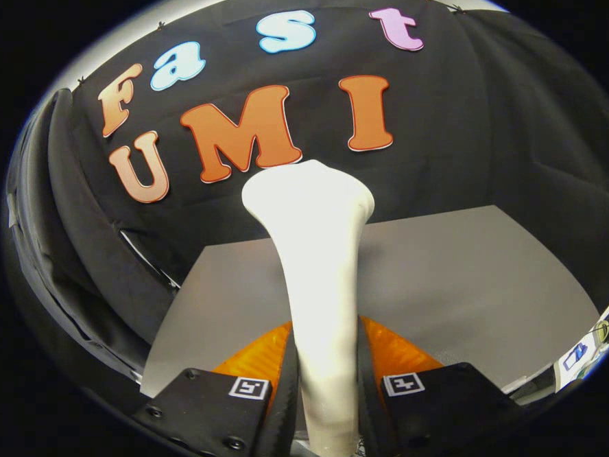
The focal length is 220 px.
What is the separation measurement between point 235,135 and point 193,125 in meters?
0.156

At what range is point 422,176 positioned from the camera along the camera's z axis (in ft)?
2.591

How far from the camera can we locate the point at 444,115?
0.628 metres

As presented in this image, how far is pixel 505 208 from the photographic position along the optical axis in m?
0.712

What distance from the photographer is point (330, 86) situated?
0.575 m

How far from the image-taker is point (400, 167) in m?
0.768

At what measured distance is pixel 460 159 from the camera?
2.366 feet

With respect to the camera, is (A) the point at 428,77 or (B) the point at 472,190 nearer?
(A) the point at 428,77

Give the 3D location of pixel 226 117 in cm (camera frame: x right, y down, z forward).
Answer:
(-25.2, -39.0, 57.2)

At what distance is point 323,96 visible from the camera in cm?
59.1

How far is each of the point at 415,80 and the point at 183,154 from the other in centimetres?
88.4

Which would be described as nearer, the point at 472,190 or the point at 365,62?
the point at 365,62

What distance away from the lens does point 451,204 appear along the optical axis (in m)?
0.851

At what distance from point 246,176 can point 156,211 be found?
1.349ft

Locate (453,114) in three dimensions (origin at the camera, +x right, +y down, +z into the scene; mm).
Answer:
(585, -534, 615)

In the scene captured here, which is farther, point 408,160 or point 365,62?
point 408,160

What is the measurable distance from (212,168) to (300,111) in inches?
13.67
